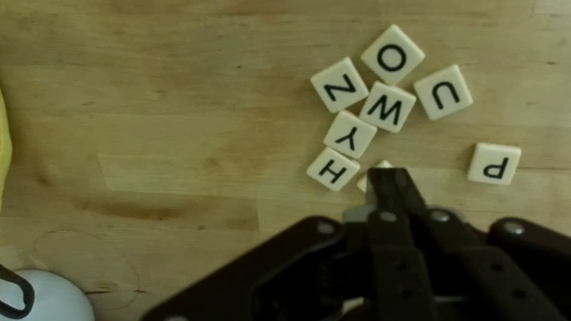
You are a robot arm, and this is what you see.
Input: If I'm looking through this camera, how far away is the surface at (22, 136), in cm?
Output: It's 24 cm away.
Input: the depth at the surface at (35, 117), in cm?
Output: The camera is 23 cm from the surface at (35, 117).
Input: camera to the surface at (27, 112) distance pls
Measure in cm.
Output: About 23 cm from the camera.
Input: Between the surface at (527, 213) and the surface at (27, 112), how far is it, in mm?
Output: I'd say 249 mm.
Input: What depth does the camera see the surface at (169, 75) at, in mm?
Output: Its depth is about 203 mm.
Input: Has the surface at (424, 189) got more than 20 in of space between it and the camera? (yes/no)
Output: no
